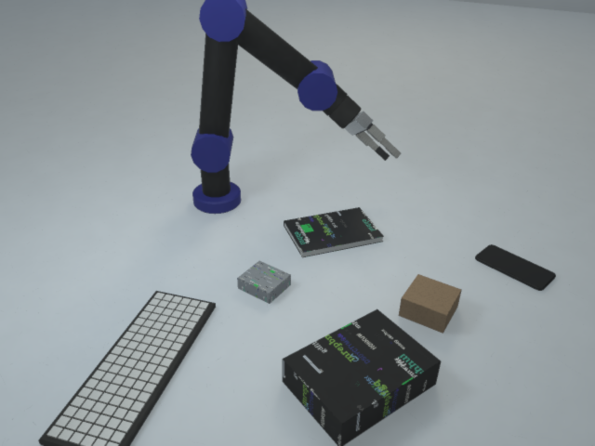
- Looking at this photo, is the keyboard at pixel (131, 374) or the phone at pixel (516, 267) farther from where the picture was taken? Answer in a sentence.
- Ranking the keyboard at pixel (131, 374) and the phone at pixel (516, 267) by depth, the farther comes out as the phone.
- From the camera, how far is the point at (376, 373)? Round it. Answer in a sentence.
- Seen from the camera, the point at (376, 373) lies at a depth of 34in.
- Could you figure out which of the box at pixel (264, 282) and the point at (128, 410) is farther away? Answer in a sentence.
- In terms of distance to the camera, between the box at pixel (264, 282) and the point at (128, 410) the larger belongs to the box at pixel (264, 282).
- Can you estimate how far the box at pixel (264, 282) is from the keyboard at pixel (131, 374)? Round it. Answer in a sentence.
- The real-world distance between the keyboard at pixel (131, 374) and the box at pixel (264, 282) is approximately 12in.
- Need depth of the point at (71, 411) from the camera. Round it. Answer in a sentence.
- The picture puts the point at (71, 411) at a depth of 33in.
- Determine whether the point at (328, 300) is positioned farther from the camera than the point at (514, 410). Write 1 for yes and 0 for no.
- 1
